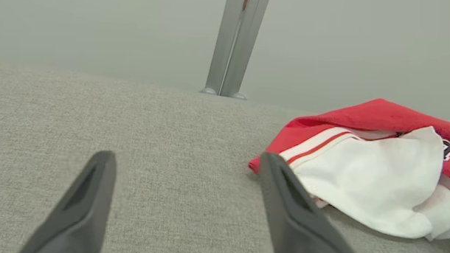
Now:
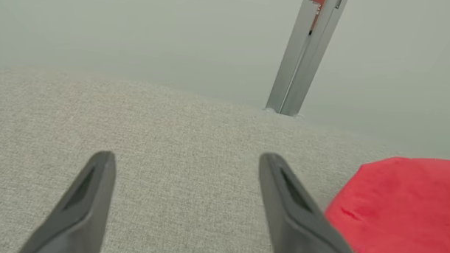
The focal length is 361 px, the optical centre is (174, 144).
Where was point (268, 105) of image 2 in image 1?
[207, 83]
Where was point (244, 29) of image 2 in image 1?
[174, 4]
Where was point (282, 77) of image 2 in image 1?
[218, 54]
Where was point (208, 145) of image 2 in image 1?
[125, 138]
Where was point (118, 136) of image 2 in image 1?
[14, 136]
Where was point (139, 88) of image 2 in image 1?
[49, 77]
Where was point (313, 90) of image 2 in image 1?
[251, 66]
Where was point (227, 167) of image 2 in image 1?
[145, 163]
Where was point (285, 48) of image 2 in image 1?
[219, 23]
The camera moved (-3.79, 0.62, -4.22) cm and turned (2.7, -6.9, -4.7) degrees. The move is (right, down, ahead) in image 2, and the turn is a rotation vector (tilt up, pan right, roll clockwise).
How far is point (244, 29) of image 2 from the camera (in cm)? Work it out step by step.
In image 1: (174, 4)
Lens distortion: small
Without the rotation = (174, 4) rotated by (-2.7, 6.9, 4.7) degrees = (228, 24)
Parallax in x = 228 - 244 = -16 px
Pixels from centre = 228 - 174 = 54 px
Depth = (focal length * move right - pixels from centre * move ahead) / parallax = (361 * (-3.79) - 54 * (-4.22)) / (-16) = (-1368.19 - (-227.88)) / (-16) = -1140.31 / (-16) = 71.3 cm
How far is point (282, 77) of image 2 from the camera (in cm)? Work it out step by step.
In image 1: (218, 54)
Lens distortion: small
Without the rotation = (218, 54) rotated by (-2.7, 6.9, 4.7) degrees = (269, 76)
Parallax in x = 269 - 282 = -13 px
Pixels from centre = 269 - 174 = 95 px
Depth = (focal length * move right - pixels from centre * move ahead) / parallax = (361 * (-3.79) - 95 * (-4.22)) / (-13) = (-1368.19 - (-400.9)) / (-13) = -967.29 / (-13) = 74.4 cm
